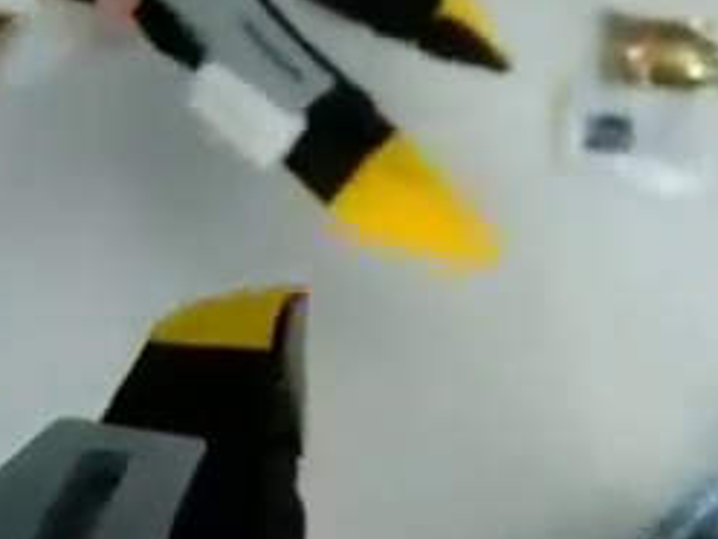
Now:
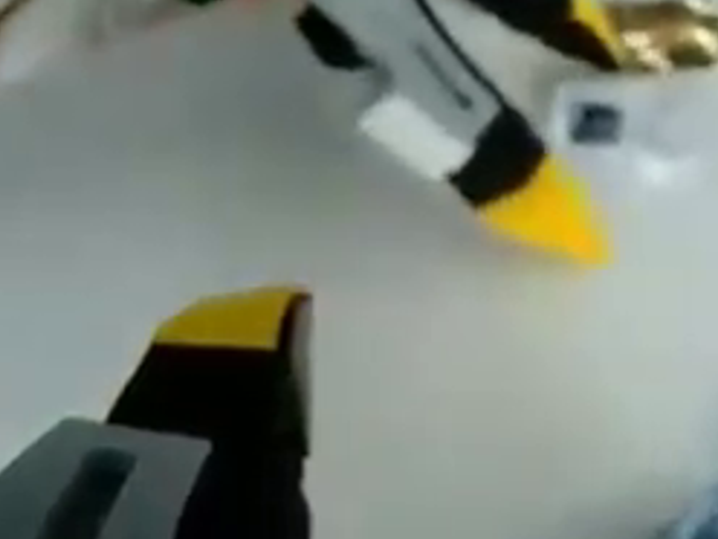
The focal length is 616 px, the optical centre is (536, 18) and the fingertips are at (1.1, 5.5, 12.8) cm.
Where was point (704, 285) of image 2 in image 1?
[708, 286]
